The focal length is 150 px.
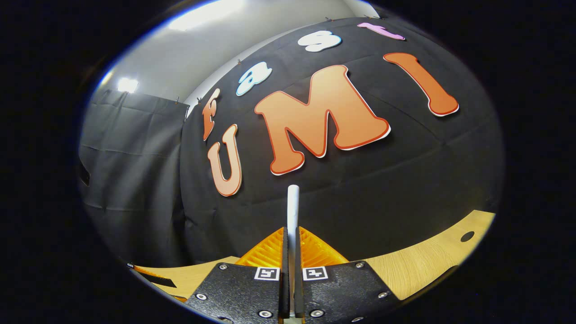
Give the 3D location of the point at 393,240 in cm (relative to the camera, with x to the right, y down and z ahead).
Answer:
(25.6, 20.6, 24.0)

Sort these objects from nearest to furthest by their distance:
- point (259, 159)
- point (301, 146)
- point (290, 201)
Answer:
1. point (290, 201)
2. point (301, 146)
3. point (259, 159)

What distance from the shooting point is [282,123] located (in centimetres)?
40.2

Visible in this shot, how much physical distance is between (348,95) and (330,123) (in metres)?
0.100

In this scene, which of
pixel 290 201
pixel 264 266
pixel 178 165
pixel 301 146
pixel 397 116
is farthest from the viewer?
pixel 178 165

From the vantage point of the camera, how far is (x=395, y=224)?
9.60 inches

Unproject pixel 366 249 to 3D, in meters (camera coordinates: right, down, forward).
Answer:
(0.196, 0.241, 0.274)

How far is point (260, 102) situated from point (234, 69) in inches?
20.41

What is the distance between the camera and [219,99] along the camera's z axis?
0.652 meters

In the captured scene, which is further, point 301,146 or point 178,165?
point 178,165

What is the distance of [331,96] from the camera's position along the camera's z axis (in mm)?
324

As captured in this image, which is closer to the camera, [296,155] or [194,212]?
[296,155]

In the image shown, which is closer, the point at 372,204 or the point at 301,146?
the point at 372,204

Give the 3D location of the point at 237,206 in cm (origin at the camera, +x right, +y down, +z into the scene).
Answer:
(-20.4, 17.4, 51.6)

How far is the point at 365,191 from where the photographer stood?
29.0cm

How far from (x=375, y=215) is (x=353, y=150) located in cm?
18.1

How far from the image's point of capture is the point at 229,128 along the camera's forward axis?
21.67 inches

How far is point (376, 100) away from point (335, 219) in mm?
349

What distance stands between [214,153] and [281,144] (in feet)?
1.305

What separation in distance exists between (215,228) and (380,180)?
0.767 meters

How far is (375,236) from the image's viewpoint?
267mm

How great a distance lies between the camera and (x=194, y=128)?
774 millimetres

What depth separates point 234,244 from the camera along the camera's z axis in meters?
0.541
